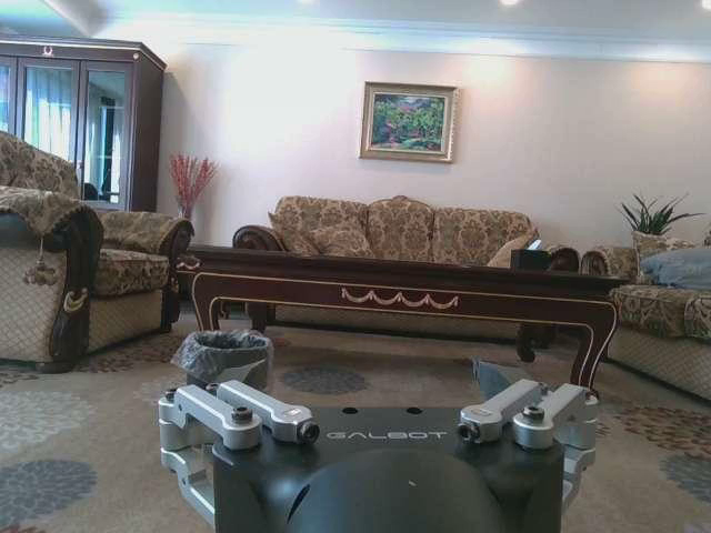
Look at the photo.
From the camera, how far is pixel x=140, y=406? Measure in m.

Maybe 1.352 m.

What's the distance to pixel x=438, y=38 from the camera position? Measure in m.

Roughly 3.672 m from the viewpoint.

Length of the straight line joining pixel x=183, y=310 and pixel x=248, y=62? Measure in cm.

220.8 cm or so.

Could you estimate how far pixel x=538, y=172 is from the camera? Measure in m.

3.649 m from the camera.

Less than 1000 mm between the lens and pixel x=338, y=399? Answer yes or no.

no

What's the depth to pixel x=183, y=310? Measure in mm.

That's 3182 mm.

